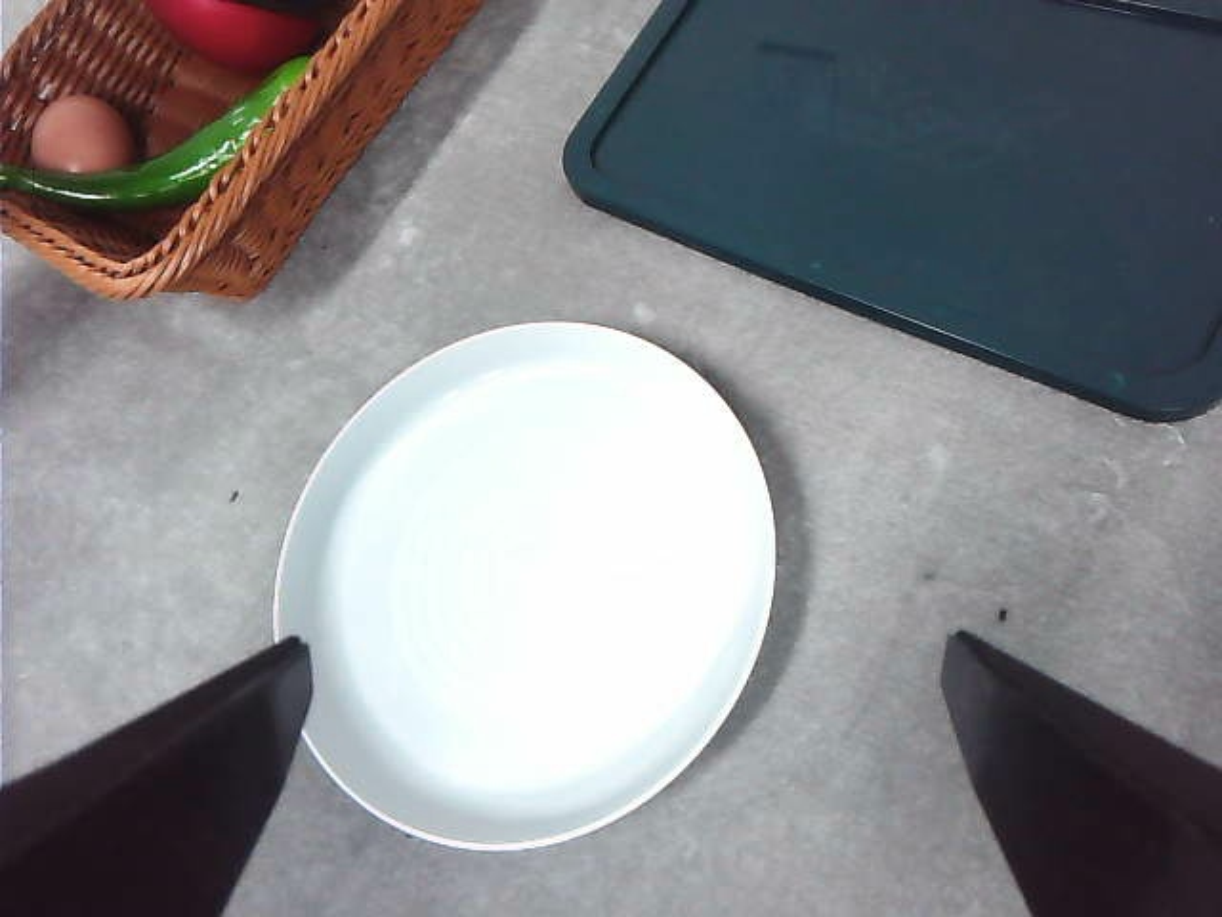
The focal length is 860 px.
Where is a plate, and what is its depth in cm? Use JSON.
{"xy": [524, 581], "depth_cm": 31.2}
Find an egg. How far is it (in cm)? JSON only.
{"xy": [83, 134], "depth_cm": 41.6}
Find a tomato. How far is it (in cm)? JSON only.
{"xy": [252, 39], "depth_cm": 41.9}
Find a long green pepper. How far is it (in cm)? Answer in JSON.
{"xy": [172, 180], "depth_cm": 39.8}
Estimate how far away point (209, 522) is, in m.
0.366
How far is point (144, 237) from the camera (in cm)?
42.4
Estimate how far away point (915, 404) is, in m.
0.300
